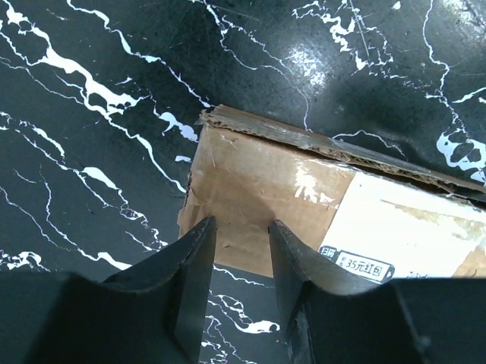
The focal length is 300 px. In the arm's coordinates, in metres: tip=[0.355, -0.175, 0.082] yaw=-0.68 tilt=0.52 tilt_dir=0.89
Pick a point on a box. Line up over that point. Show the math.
Box: at (387, 218)
Going straight down, the gripper lands at: (240, 223)
Offset right in the image ≈ 0.073 m
Offset up in the image ≈ 0.005 m
Image right, in the arm's axes = (cos(yaw), sin(yaw)) = (cos(-0.68), sin(-0.68)) = (0.778, -0.629)
Image up, in the arm's axes = (-sin(yaw), cos(yaw)) = (0.629, 0.778)
Move = offset right · image right + offset up · image up = 0.073 · (0.778, -0.629) + 0.005 · (0.629, 0.778) = (0.060, -0.042) m
New position = tip + move = (0.355, -0.175) + (0.060, -0.042) = (0.415, -0.217) m
Length of the move = √(0.060² + (-0.042)²) = 0.073 m
Lined up already (within 0.02 m)? 0.073 ≥ 0.02, so no
